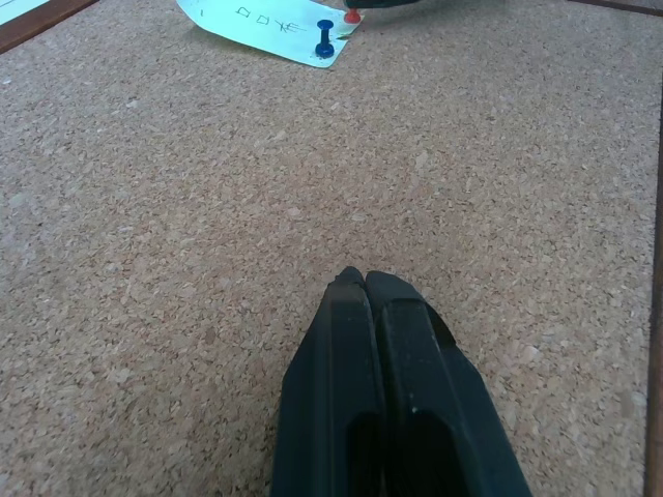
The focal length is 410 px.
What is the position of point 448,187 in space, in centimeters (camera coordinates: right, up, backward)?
(3.6, 2.0, -12.7)

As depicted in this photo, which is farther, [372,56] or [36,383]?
[372,56]

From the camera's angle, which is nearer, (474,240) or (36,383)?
(36,383)

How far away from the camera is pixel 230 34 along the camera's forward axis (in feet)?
0.584

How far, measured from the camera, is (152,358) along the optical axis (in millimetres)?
96

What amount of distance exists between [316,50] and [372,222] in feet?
0.310

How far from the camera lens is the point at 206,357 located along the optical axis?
96mm

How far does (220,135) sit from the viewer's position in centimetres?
14.3

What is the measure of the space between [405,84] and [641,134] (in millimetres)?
86

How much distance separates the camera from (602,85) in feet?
0.516

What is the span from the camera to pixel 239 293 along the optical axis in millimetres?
106

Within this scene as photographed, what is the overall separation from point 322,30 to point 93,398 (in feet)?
0.516

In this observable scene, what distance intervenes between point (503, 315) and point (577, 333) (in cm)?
1.8

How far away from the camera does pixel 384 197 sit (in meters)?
0.125

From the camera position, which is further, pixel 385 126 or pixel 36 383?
pixel 385 126

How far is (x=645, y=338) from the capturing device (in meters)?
0.098

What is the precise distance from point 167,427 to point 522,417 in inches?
3.03

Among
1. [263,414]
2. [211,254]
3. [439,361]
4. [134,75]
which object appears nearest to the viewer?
[439,361]

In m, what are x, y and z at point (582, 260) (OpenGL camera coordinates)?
(0.069, -0.002, -0.111)

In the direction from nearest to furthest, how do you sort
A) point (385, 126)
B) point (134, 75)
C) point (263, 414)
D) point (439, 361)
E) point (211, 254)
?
point (439, 361) → point (263, 414) → point (211, 254) → point (385, 126) → point (134, 75)

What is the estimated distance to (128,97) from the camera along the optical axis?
15.6 cm

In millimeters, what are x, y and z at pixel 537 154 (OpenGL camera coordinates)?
(69, 32, -135)
